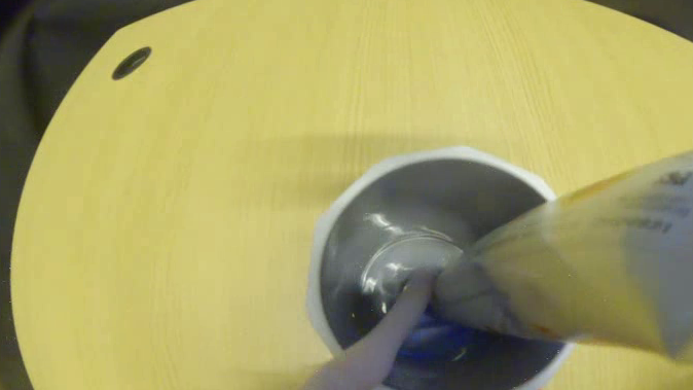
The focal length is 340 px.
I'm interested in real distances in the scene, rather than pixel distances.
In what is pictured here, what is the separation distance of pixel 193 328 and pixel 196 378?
0.120ft

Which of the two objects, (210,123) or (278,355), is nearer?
(278,355)

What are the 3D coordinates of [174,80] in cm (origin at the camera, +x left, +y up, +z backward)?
(15.7, 11.4, -24.5)

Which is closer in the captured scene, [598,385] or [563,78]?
[598,385]

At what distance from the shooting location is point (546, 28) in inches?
8.97

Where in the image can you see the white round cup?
[388, 190]

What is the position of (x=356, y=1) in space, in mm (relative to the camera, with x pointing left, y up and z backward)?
(5, 201, -255)

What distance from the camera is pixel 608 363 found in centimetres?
13.5

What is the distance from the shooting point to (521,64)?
213mm

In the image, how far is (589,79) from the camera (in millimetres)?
204

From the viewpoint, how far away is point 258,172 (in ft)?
0.67

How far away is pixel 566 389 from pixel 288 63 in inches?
12.68

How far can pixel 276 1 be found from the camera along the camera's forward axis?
0.883 ft

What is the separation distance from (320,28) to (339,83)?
3.03 inches

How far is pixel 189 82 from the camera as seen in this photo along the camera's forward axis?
0.24 m

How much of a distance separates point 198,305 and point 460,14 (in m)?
0.32

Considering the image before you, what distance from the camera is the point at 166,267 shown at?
200 millimetres
